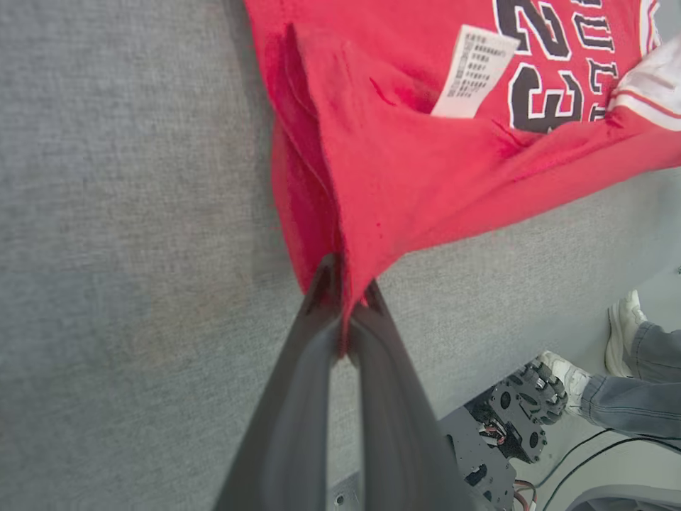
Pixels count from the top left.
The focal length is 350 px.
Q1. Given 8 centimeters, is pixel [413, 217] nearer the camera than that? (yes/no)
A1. no

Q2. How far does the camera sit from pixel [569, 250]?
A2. 23.9 centimeters

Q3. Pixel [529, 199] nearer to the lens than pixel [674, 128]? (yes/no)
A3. yes

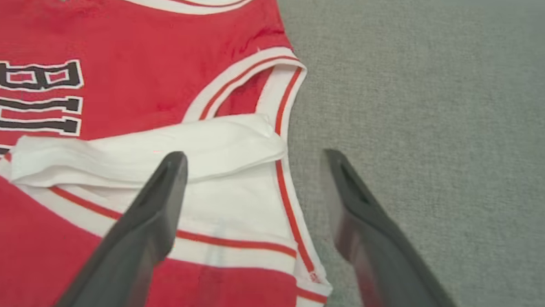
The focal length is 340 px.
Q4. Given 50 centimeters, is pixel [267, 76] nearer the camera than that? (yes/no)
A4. yes

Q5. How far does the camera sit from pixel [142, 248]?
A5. 7.3 centimeters

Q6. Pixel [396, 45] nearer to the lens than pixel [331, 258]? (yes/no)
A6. no

